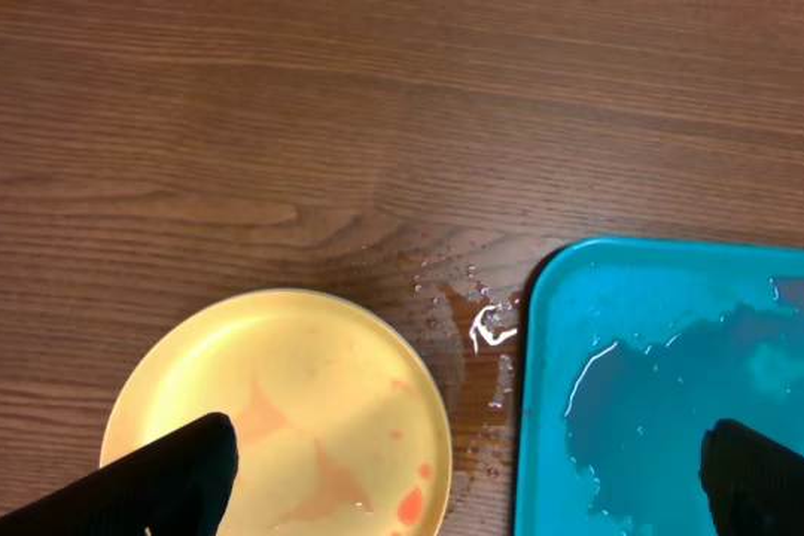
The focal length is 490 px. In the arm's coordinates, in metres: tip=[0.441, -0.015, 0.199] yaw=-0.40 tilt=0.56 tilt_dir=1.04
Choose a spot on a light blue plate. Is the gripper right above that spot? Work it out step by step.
Light blue plate: pixel (688, 334)
Where the gripper would land: (442, 357)
Gap right in the picture ≈ 0.156 m
Gap up in the picture ≈ 0.015 m
Picture right, in the arm's axes = (cos(yaw), sin(yaw)) = (cos(-0.40), sin(-0.40)) = (0.921, -0.389)
Picture up, in the arm's axes = (-sin(yaw), cos(yaw)) = (0.389, 0.921)
Move = gap right × picture right + gap up × picture up = 0.156 × (0.921, -0.389) + 0.015 × (0.389, 0.921) = (0.150, -0.047) m
Goal = tip + move = (0.441, -0.015) + (0.150, -0.047) = (0.591, -0.062) m
Distance to move = √(0.150² + (-0.047)²) = 0.157 m
Lined up (within 0.02 m)? 0.157 ≥ 0.02, so no
